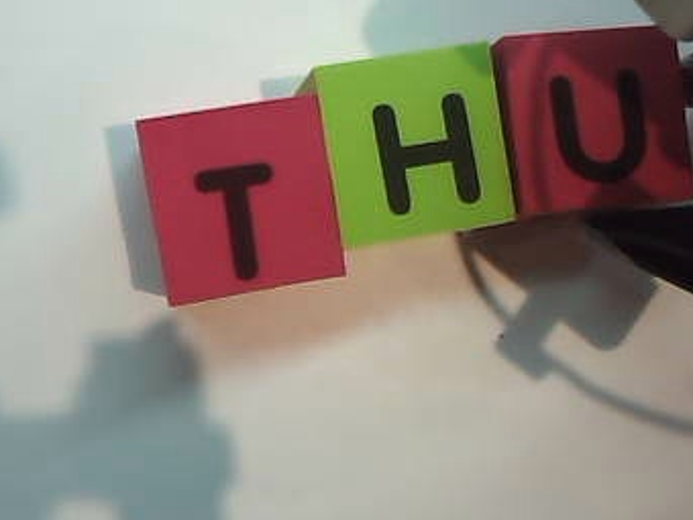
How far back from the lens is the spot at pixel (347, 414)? 30.2 centimetres
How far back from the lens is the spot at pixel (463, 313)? 30.8 centimetres
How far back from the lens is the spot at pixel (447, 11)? 30.6 centimetres
